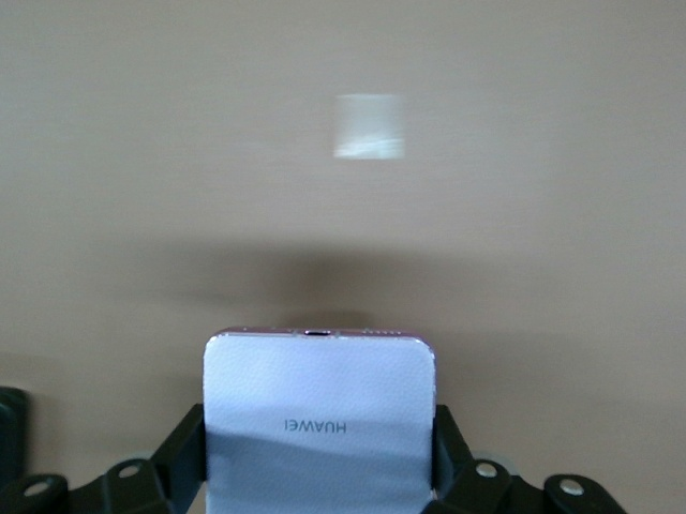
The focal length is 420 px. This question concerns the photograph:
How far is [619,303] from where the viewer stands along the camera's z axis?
8.03 inches

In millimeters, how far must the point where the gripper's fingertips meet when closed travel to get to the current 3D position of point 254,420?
40

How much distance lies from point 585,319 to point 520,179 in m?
0.078

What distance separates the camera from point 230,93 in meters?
0.193

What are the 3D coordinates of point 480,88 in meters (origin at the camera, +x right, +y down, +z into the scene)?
(0.062, -0.080, 0.190)

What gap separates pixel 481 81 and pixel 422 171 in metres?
0.048

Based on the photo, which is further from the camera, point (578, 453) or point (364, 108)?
point (578, 453)

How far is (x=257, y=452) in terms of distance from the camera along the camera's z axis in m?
0.131

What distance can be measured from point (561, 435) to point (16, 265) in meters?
0.292

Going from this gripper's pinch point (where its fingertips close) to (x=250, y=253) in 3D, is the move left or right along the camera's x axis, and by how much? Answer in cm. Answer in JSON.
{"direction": "left", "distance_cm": 3.7}

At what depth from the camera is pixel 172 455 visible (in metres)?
0.118

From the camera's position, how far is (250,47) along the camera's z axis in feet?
0.621

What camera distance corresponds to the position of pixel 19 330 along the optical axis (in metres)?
0.212

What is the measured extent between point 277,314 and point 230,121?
0.313 feet

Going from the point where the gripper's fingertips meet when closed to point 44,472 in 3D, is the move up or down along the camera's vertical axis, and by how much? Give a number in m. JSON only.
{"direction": "down", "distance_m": 0.052}

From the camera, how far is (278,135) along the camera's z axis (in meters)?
0.195

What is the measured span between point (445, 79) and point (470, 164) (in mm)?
40

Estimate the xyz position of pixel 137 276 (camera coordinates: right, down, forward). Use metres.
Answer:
(-0.105, 0.008, 0.208)

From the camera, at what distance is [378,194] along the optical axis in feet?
0.650

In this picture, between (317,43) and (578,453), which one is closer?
(317,43)

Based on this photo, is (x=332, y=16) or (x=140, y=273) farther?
(x=140, y=273)

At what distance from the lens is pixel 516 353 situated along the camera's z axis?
20.8cm

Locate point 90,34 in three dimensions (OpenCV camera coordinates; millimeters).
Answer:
(-118, -105, 190)

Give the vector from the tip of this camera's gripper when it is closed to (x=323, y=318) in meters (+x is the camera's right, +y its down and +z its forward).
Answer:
(-0.001, -0.034, 0.044)

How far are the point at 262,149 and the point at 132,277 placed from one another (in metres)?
0.092
